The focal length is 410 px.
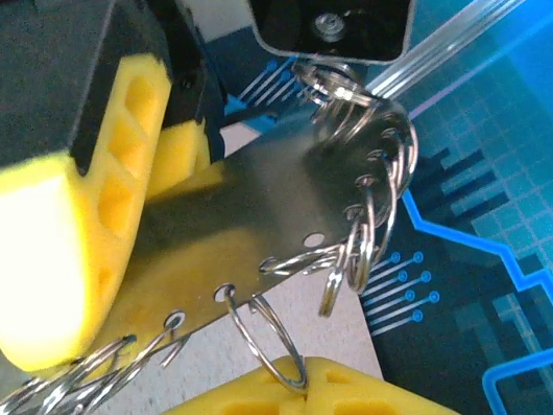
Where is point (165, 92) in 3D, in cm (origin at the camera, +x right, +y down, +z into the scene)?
(-2.5, -2.6, 9.7)

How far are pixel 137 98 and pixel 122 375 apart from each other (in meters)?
0.056

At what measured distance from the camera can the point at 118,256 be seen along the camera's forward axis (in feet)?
0.267

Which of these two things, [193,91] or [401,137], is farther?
[193,91]

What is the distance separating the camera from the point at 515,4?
2.286ft

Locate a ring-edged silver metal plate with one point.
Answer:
[251,215]

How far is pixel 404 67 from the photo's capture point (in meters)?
0.788

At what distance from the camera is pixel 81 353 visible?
0.248 ft

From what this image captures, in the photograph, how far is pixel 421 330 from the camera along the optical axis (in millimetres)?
661

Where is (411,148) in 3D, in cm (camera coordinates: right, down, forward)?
(3.1, -1.3, 9.1)

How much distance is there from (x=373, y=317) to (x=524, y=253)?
0.900 feet

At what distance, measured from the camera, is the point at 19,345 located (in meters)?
0.075

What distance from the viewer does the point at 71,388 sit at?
71 mm

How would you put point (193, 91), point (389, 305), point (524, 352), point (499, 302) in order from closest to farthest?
point (193, 91)
point (524, 352)
point (499, 302)
point (389, 305)

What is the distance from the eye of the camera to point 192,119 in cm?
11.5

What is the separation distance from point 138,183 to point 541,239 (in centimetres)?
64.6

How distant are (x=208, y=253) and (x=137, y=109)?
35mm

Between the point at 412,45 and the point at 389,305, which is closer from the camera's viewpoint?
the point at 389,305
